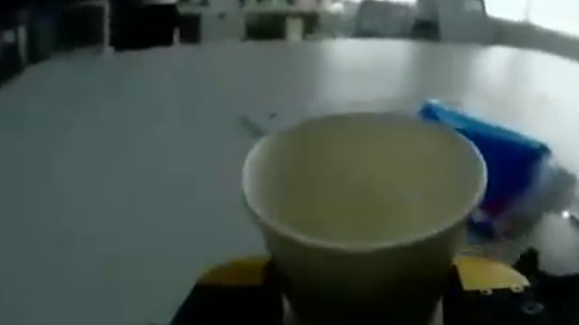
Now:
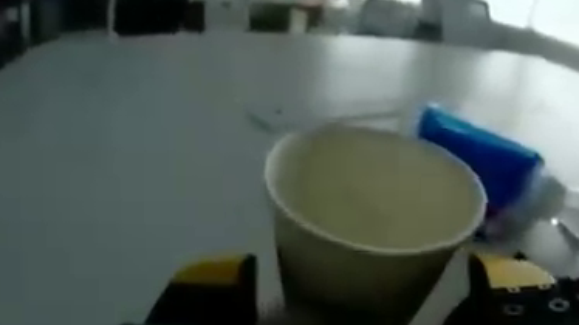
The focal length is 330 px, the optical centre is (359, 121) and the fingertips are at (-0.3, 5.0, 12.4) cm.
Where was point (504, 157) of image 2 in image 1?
[508, 148]
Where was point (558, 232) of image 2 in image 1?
[570, 225]
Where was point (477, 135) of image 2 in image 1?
[478, 128]
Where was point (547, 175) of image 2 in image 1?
[555, 166]
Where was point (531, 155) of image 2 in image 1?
[536, 146]
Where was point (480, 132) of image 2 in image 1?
[481, 125]
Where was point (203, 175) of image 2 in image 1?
[197, 184]
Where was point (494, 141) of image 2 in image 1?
[496, 133]
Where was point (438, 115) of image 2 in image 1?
[438, 110]
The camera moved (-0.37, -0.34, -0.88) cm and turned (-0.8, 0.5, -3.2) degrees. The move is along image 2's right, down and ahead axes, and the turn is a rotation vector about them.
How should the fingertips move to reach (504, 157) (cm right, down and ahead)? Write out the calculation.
In image 1: (508, 148)
Lens distortion: too large to triangulate
Estimated depth ≈ 22.6 cm
Right of the camera ≈ 10.7 cm
Down from the camera ≈ 2.7 cm
Offset = (right, down, depth) - fingertips = (10.7, 2.7, 22.6) - (-0.3, 5.0, 12.4) = (11.0, -2.3, 10.2) cm
Is that point where the fingertips would close? no
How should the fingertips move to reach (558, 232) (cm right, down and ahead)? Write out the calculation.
In image 1: (570, 225)
Lens distortion: too large to triangulate
Estimated depth ≈ 20.7 cm
Right of the camera ≈ 15.0 cm
Down from the camera ≈ 8.5 cm
Offset = (right, down, depth) - fingertips = (15.0, 8.5, 20.7) - (-0.3, 5.0, 12.4) = (15.3, 3.5, 8.3) cm
Is that point where the fingertips would close? no
